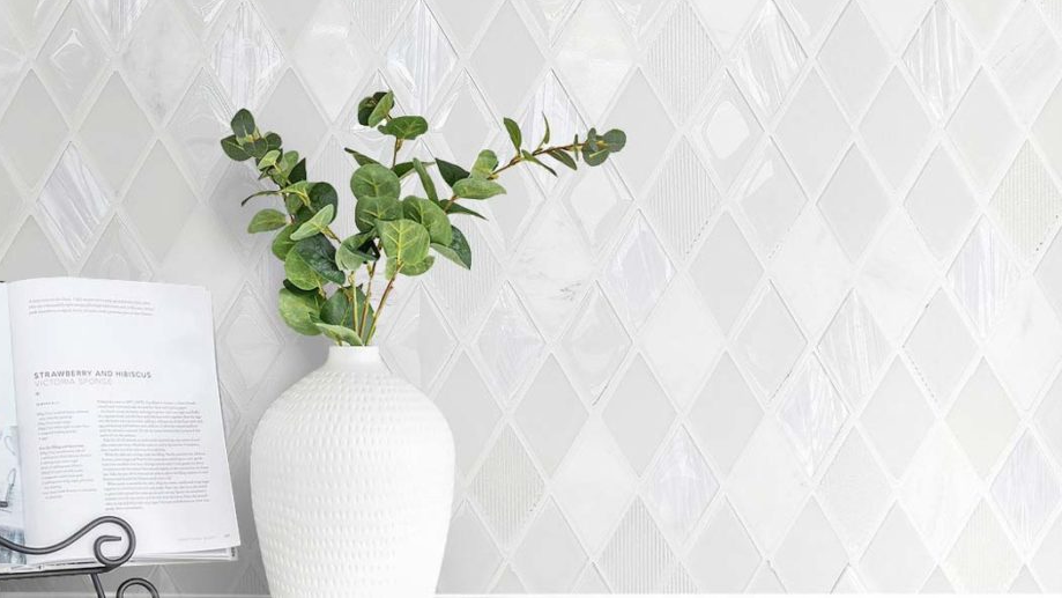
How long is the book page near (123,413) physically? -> around 25 cm
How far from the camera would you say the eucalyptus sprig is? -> around 140 cm
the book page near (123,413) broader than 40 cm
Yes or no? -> no
